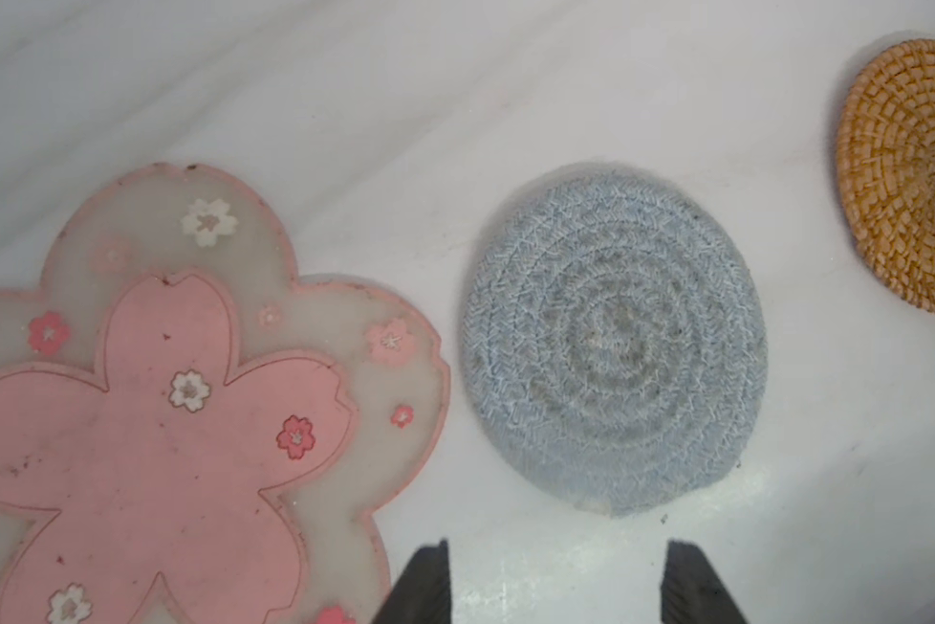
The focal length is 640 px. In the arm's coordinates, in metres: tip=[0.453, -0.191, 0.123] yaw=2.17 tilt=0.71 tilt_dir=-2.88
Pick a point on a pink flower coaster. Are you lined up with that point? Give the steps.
Pink flower coaster: at (146, 456)
Spot straight below the gripper: (465, 465)
Error right in the picture ≈ -0.088 m
Error up in the picture ≈ 0.007 m
Picture right, in the arm's axes = (cos(yaw), sin(yaw)) = (cos(2.17), sin(2.17)) = (-0.564, 0.826)
Picture up, in the arm's axes = (-sin(yaw), cos(yaw)) = (-0.826, -0.564)
Move = error right × picture right + error up × picture up = -0.088 × (-0.564, 0.826) + 0.007 × (-0.826, -0.564) = (0.044, -0.077) m
Target = tip + move = (0.453, -0.191) + (0.044, -0.077) = (0.497, -0.268) m
Distance to move = √(0.044² + (-0.077)²) = 0.089 m
Lined up (within 0.02 m)? 0.089 ≥ 0.02, so no
